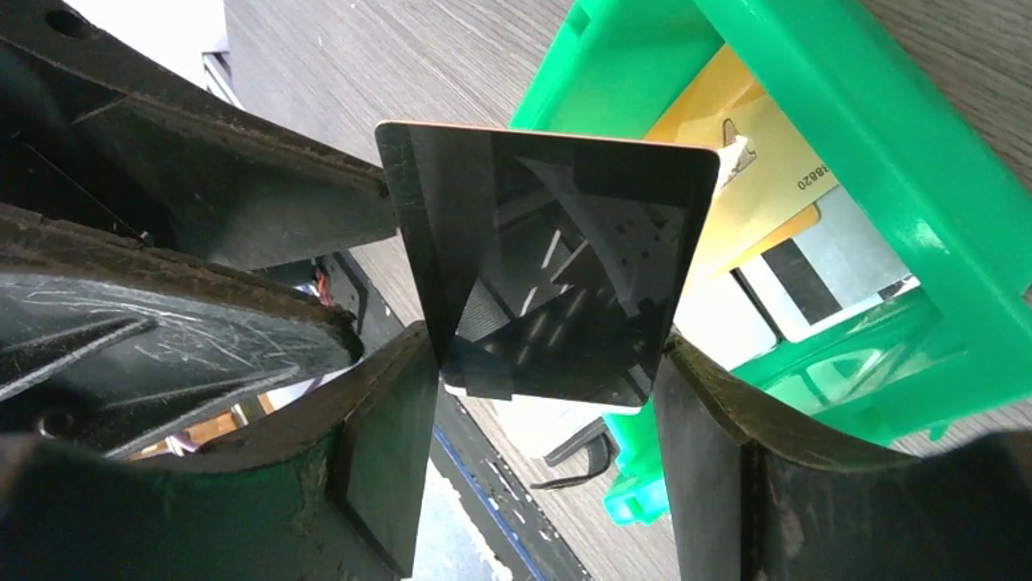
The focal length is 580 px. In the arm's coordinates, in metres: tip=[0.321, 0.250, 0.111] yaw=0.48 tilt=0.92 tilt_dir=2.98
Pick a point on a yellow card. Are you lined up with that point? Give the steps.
Yellow card: pixel (725, 114)
Spot straight below the gripper: (547, 337)
Gap right in the picture ≈ 0.000 m
Gap up in the picture ≈ 0.050 m
Picture right, in the arm's axes = (cos(yaw), sin(yaw)) = (cos(0.48), sin(0.48)) = (0.887, 0.462)
Picture up, in the arm's axes = (-sin(yaw), cos(yaw)) = (-0.462, 0.887)
Move = gap right × picture right + gap up × picture up = 0.000 × (0.887, 0.462) + 0.050 × (-0.462, 0.887) = (-0.023, 0.044) m
New position = tip + move = (0.321, 0.250) + (-0.023, 0.044) = (0.298, 0.294) m
Distance to move = √((-0.023)² + 0.044²) = 0.050 m
Lined up (within 0.02 m)? 0.050 ≥ 0.02, so no
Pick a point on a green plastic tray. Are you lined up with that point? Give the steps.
Green plastic tray: pixel (949, 353)
Spot straight below the gripper: (547, 337)
Gap right in the picture ≈ 0.081 m
Gap up in the picture ≈ 0.020 m, ignoring height (the point only appears below the landing spot because of the viewpoint)
Picture right, in the arm's axes = (cos(yaw), sin(yaw)) = (cos(0.48), sin(0.48)) = (0.887, 0.462)
Picture up, in the arm's axes = (-sin(yaw), cos(yaw)) = (-0.462, 0.887)
Move = gap right × picture right + gap up × picture up = 0.081 × (0.887, 0.462) + 0.020 × (-0.462, 0.887) = (0.063, 0.055) m
New position = tip + move = (0.321, 0.250) + (0.063, 0.055) = (0.384, 0.305) m
Distance to move = √(0.063² + 0.055²) = 0.084 m
Lined up (within 0.02 m)? 0.084 ≥ 0.02, so no
